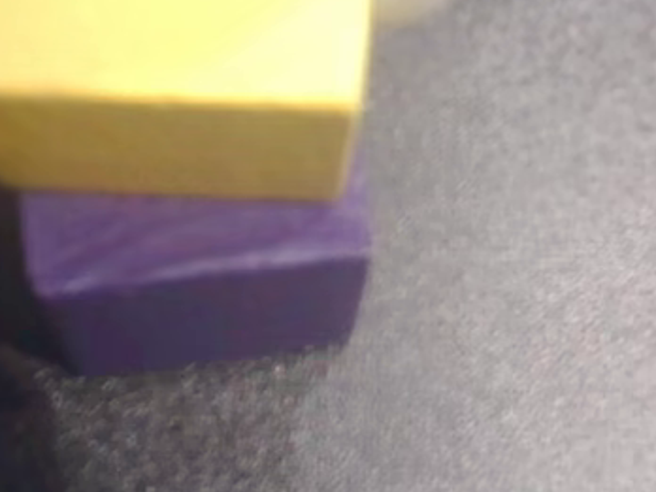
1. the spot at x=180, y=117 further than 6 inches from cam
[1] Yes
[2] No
[2] No
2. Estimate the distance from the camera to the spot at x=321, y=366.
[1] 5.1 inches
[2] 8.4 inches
[1] 5.1 inches
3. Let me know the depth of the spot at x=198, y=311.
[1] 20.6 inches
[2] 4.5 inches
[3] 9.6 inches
[2] 4.5 inches
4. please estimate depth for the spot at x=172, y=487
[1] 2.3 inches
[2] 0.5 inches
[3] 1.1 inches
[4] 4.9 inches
[4] 4.9 inches
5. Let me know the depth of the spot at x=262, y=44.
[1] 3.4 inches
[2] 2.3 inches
[1] 3.4 inches
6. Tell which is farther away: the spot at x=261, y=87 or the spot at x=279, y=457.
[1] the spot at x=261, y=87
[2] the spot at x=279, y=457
[2] the spot at x=279, y=457
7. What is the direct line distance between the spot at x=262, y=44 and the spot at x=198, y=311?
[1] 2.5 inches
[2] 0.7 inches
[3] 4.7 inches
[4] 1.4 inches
[4] 1.4 inches
